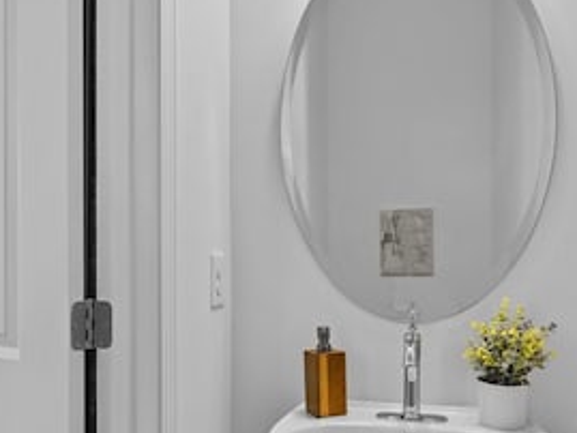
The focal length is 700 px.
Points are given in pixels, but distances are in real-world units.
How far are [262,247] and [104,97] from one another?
60 centimetres

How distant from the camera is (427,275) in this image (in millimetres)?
1696

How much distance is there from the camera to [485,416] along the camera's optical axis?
4.97ft

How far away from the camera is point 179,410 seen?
1.42 m

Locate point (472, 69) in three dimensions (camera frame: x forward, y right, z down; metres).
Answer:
(1.70, 0.44, -0.35)

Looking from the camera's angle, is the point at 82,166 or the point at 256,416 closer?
the point at 82,166

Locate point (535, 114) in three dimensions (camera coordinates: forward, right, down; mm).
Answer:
(1648, 572, -234)

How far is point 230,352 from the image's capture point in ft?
5.89

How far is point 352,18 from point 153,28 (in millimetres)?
592

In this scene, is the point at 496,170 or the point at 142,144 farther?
the point at 496,170

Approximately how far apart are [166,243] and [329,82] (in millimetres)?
661

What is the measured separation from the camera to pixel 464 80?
1.71m

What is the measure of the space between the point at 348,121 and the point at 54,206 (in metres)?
0.78

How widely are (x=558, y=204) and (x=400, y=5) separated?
617 mm

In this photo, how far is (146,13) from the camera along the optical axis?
1.39 m

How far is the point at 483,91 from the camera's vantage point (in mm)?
1689

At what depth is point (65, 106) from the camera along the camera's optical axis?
1.31 meters

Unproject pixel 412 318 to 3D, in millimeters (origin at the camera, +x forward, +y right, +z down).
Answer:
(1637, 292, 242)

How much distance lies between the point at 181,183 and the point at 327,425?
24.6 inches

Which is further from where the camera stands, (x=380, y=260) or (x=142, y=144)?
(x=380, y=260)

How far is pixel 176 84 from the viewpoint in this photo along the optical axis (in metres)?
1.47
